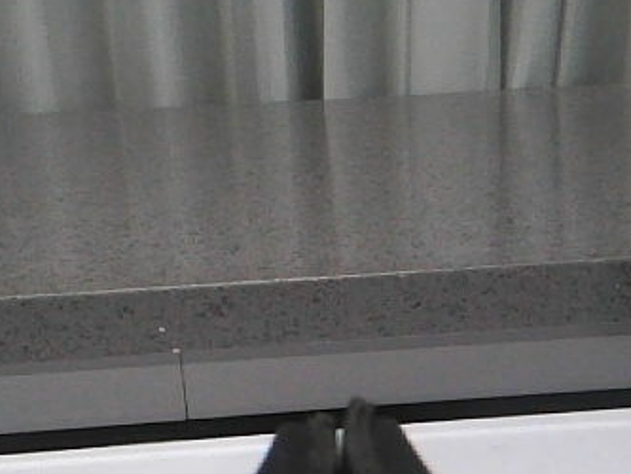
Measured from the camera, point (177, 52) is 44.3 inches away.
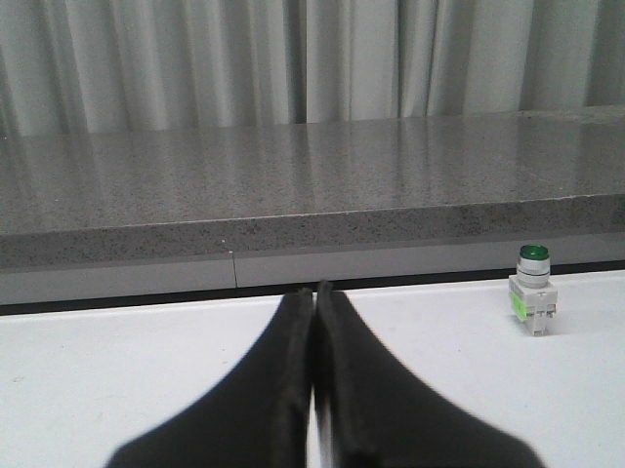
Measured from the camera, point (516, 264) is 21.8 inches away.
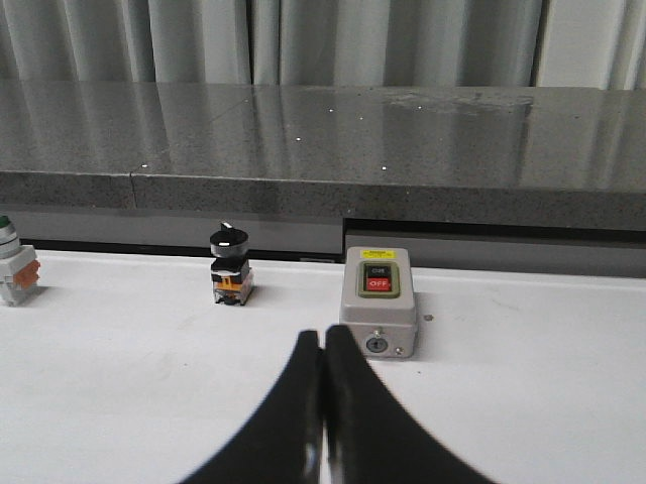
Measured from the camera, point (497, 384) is 14.6 inches away.
